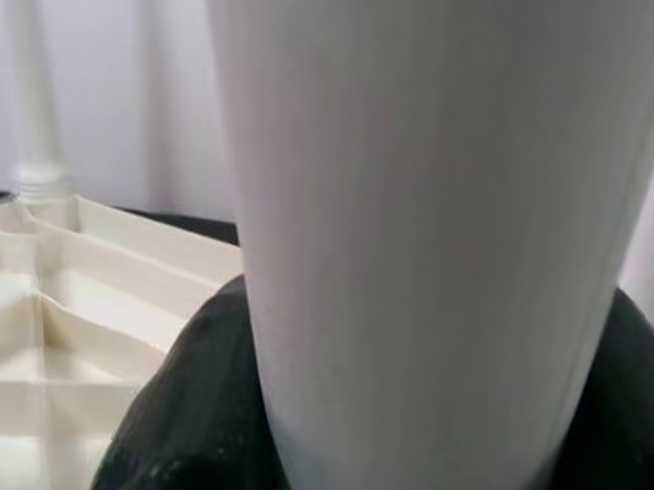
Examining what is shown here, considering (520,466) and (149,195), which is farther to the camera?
(149,195)

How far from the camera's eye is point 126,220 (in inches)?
18.80

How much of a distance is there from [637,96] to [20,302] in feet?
1.189

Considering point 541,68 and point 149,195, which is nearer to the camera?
point 541,68

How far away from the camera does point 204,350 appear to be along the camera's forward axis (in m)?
0.065

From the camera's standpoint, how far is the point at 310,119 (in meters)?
0.051

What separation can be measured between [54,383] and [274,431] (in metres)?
0.254

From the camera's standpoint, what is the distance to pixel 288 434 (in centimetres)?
6.2

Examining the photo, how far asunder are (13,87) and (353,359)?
0.499 m

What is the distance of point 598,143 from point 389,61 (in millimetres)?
20

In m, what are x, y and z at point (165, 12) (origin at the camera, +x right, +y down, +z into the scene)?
(-0.158, -0.228, 0.565)

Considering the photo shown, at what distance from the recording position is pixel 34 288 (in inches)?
16.47

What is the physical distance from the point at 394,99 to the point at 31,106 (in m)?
0.492

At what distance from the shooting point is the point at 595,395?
0.198 ft

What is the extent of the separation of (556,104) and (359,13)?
1.8cm

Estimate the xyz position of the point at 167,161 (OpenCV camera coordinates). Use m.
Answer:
(-0.171, -0.091, 0.628)

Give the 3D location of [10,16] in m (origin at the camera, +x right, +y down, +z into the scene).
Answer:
(-0.239, -0.173, 0.440)

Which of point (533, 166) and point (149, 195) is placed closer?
point (533, 166)

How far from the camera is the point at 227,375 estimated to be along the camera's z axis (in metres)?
0.062

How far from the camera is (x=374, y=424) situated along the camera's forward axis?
0.056 metres

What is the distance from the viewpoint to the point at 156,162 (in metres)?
0.632
